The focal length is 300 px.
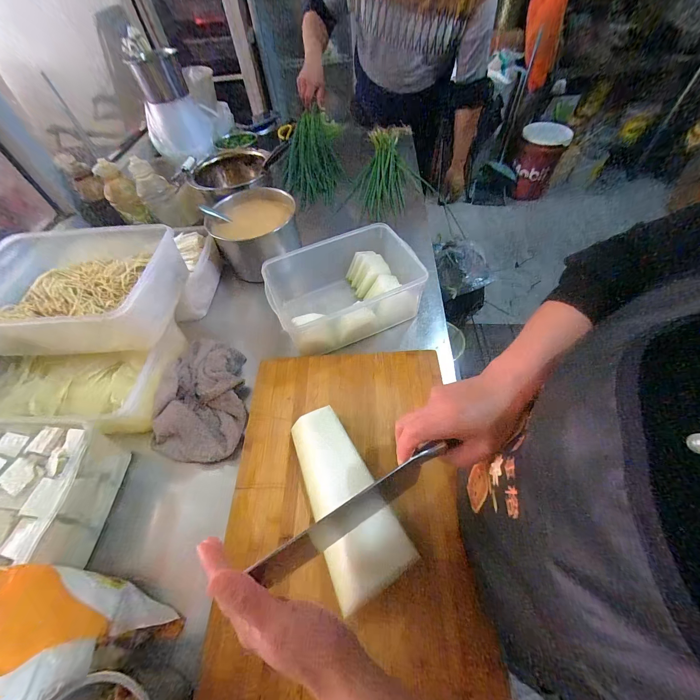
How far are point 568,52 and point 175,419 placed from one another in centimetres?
294.4

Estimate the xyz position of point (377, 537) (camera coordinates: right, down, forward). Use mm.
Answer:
(30, 204, 328)

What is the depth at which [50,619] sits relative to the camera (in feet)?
0.938

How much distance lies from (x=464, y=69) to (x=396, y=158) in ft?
1.771

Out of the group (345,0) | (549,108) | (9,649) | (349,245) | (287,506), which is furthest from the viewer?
(549,108)

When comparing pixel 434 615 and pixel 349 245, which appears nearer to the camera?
pixel 434 615

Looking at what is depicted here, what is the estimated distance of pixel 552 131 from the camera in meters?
2.003

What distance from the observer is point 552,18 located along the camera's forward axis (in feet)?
5.901

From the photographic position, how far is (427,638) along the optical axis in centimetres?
32.0

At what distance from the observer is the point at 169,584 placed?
42.4 cm

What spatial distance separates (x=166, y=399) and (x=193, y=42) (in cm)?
240.3

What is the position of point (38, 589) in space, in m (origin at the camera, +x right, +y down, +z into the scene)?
(-0.303, 0.233, 0.293)

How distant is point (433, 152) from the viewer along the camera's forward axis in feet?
5.161

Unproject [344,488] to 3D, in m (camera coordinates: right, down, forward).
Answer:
(-0.006, 0.167, 0.363)

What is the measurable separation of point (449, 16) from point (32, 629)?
4.936ft

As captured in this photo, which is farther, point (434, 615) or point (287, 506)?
point (287, 506)

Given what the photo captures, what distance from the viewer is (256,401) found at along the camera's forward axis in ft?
1.573

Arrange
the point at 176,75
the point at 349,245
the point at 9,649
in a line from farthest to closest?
1. the point at 176,75
2. the point at 349,245
3. the point at 9,649

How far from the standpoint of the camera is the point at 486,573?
13.59 inches

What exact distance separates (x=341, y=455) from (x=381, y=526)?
0.093 meters

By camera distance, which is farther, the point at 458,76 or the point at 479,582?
the point at 458,76

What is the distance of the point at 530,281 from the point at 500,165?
994mm

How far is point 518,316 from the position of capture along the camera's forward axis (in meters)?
1.557
